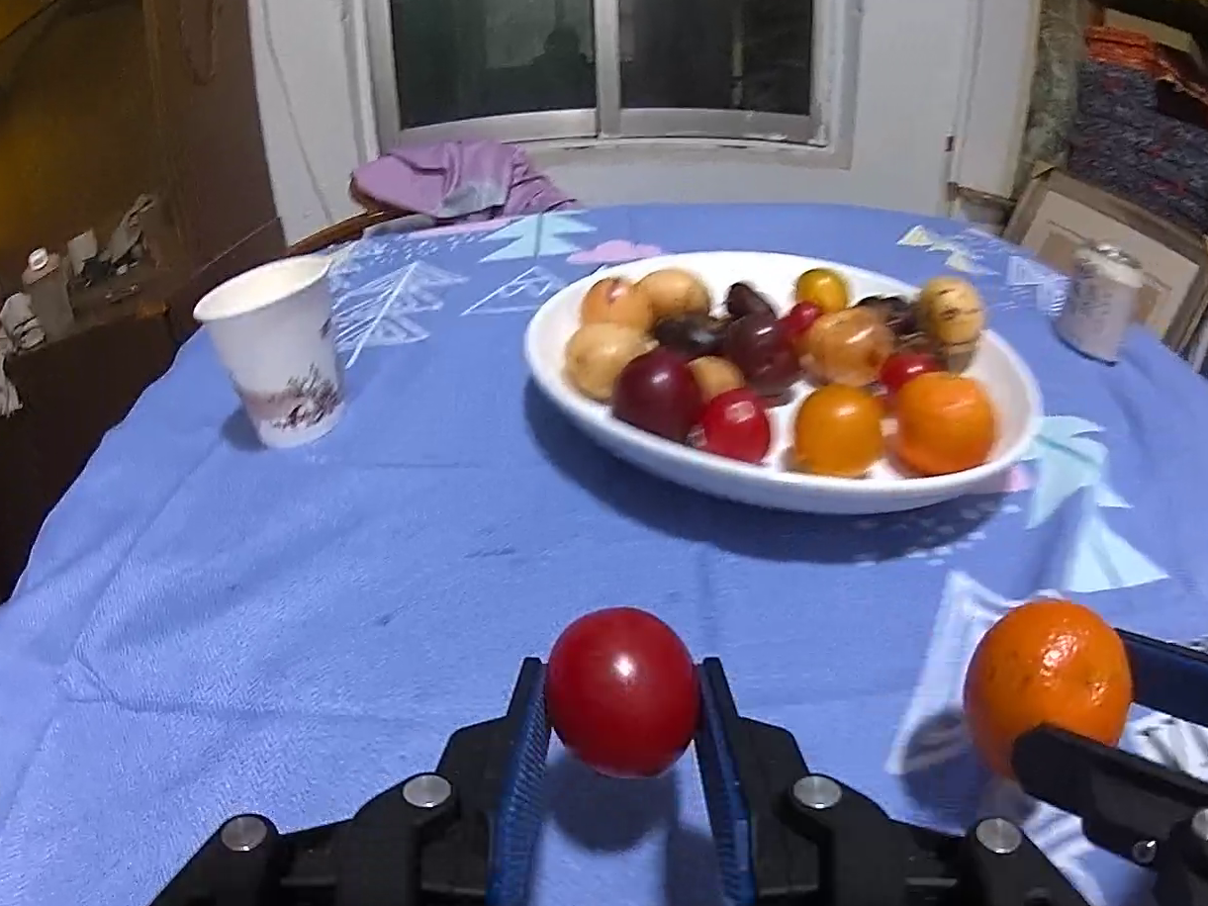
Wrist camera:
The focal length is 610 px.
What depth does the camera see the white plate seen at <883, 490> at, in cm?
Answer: Around 18.6 centimeters.
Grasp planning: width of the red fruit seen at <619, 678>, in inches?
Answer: Around 1.1 inches.
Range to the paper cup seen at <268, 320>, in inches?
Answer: Around 9.0 inches.
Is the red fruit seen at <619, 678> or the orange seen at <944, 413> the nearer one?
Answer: The red fruit.
